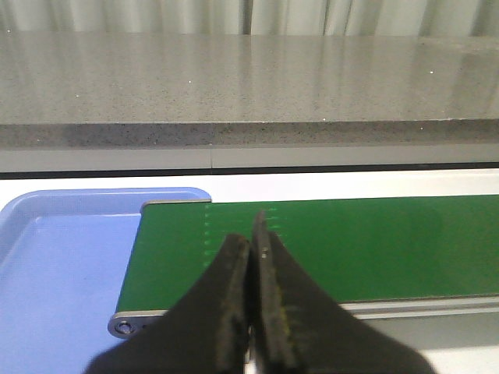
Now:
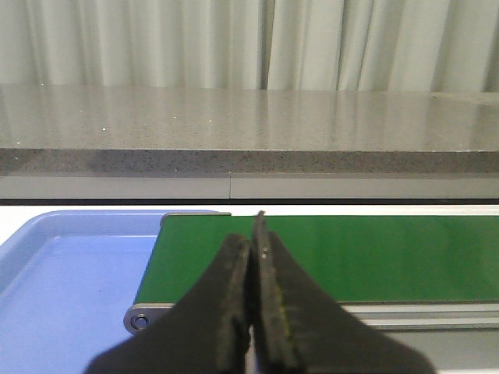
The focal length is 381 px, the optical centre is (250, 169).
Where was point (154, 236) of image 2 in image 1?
[137, 217]
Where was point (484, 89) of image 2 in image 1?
[473, 33]
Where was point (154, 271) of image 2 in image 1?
[136, 271]
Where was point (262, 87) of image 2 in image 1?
[245, 31]
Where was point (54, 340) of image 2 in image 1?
[45, 333]
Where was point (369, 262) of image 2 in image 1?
[342, 255]
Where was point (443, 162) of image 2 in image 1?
[423, 130]
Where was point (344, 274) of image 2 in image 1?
[318, 269]
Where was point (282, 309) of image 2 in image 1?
on the gripper
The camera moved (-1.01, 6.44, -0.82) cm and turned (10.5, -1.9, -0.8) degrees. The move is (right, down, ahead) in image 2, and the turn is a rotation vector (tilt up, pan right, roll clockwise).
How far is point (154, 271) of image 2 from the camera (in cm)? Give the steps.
Same point in image 1: (136, 271)
Lens distortion: small
Without the rotation = (136, 271) rotated by (-10.5, 1.9, 0.8) degrees = (140, 348)
Shift in y = 348 − 271 = 77 px
Pixels from centre = 348 − 169 = 179 px
Depth = (focal length × move down − pixels from centre × move ahead) ÷ shift = (381 × 6.44 − 179 × (-0.82)) ÷ 77 = (2453.64 − (-146.78)) ÷ 77 = 2600.42 ÷ 77 = 33.8 cm
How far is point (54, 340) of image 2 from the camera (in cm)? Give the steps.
Same point in image 1: (45, 333)
Lens distortion: small
Without the rotation = (45, 333) rotated by (-10.5, 1.9, 0.8) degrees = (38, 417)
Shift in y = 417 − 340 = 77 px
Pixels from centre = 417 − 169 = 248 px
Depth = (focal length × move down − pixels from centre × move ahead) ÷ shift = (381 × 6.44 − 248 × (-0.82)) ÷ 77 = (2453.64 − (-203.36)) ÷ 77 = 2657 ÷ 77 = 34.5 cm
